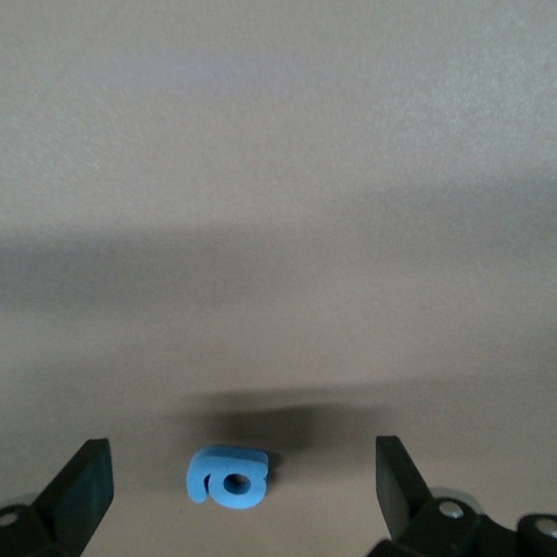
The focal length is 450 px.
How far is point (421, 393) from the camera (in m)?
0.18
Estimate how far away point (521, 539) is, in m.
0.10
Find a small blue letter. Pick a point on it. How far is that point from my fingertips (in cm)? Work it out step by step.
Where the fingertips would meet: at (244, 443), depth ≈ 16.4 cm
Small blue letter: at (231, 472), depth ≈ 18.0 cm
Ahead = object depth − fingertip depth = 18.0 − 16.4 = 1.6 cm
Right of the fingertips ≈ -0.6 cm
Down from the fingertips ≈ 1.8 cm
Total distance = √(ahead² + right² + down²) = √(1.6² + (-0.6)² + 1.8²) = 2.5 cm
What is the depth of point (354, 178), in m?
0.16
